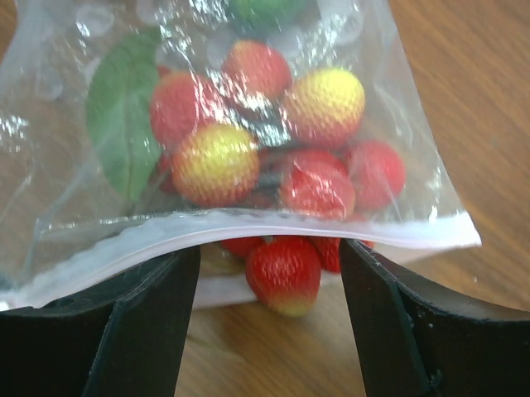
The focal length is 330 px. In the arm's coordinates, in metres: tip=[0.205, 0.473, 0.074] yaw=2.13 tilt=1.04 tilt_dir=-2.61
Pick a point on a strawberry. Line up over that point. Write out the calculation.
Strawberry: at (284, 277)
Where the gripper would land: (267, 244)
Error right in the image ≈ 0.008 m
Error up in the image ≈ -0.016 m
Image right, in the arm's axes = (cos(yaw), sin(yaw)) = (cos(2.13), sin(2.13)) = (-0.531, 0.848)
Image up, in the arm's axes = (-sin(yaw), cos(yaw)) = (-0.848, -0.531)
Move = error right * image right + error up * image up = 0.008 * (-0.531, 0.848) + (-0.016) * (-0.848, -0.531) = (0.009, 0.015) m
New position = tip + move = (0.205, 0.473) + (0.009, 0.015) = (0.214, 0.488) m
Distance to move = sqrt(0.009^2 + 0.015^2) = 0.017 m
Lined up before the move (within 0.02 m)? 0.017 < 0.02, so yes
